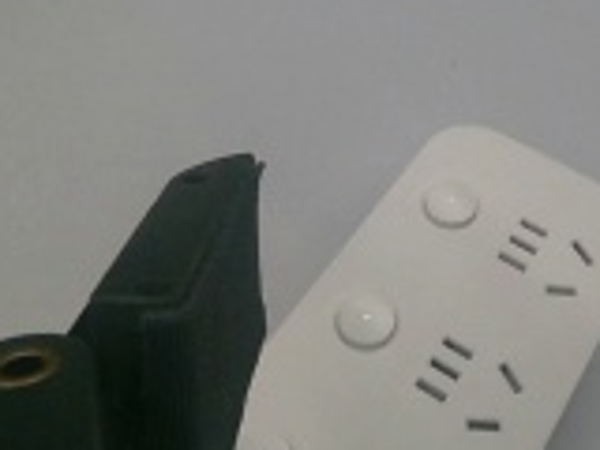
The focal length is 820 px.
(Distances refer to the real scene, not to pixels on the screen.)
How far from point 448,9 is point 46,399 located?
27.6cm

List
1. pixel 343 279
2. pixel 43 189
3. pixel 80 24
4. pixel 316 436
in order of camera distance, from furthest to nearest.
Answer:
pixel 80 24
pixel 43 189
pixel 343 279
pixel 316 436

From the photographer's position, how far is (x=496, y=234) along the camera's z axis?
0.707ft

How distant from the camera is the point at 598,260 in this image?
211mm

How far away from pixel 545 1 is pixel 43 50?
19.3 cm

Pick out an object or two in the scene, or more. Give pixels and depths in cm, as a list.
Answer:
- strip (444, 369): 19.5 cm

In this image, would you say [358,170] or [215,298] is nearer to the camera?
[215,298]

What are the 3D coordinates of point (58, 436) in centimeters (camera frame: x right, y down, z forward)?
(-1.7, 1.5, 6.1)

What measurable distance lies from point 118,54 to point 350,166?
0.316ft

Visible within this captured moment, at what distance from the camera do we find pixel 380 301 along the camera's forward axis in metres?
0.203

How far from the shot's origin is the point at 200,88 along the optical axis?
0.287 meters

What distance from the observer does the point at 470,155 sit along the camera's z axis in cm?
23.0

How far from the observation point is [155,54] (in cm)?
29.6

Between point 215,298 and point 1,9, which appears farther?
point 1,9

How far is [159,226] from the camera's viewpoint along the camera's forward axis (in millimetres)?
86

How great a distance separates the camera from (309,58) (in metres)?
0.296

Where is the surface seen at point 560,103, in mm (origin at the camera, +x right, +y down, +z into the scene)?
(94, -44, 285)
